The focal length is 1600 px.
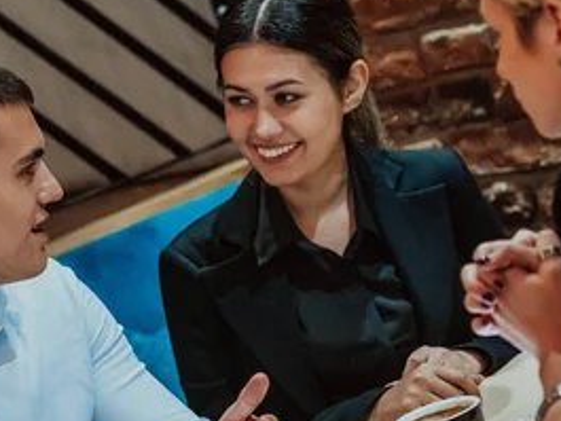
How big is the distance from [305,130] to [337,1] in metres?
0.27

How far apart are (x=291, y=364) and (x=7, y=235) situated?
545mm

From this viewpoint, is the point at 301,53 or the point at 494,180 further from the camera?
the point at 494,180

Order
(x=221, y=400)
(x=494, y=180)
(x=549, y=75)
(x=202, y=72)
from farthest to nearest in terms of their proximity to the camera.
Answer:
(x=202, y=72) > (x=494, y=180) > (x=221, y=400) > (x=549, y=75)

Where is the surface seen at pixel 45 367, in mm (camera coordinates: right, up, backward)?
(-340, -226, -2295)

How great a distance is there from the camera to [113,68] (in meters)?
4.02

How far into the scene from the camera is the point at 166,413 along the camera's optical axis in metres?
2.38

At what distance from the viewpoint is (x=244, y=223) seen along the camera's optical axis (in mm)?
2590

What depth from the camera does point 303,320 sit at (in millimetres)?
2546

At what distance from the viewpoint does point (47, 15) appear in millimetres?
4087

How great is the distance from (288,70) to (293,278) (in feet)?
1.09

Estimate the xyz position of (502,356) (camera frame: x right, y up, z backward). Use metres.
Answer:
(0.34, -0.23, -2.47)

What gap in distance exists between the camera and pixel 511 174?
3093 mm

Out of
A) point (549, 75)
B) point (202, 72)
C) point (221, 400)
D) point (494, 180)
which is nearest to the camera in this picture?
point (549, 75)

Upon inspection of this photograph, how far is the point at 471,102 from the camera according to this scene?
311cm

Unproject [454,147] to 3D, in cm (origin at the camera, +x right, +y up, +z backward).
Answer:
(34, 13, -316)

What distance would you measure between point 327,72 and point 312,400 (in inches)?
20.9

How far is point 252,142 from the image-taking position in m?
2.55

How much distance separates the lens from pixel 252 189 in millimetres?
2621

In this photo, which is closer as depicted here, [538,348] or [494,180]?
[538,348]

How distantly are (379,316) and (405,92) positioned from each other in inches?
29.3

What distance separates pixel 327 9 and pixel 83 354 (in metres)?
0.71

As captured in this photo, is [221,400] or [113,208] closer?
[221,400]
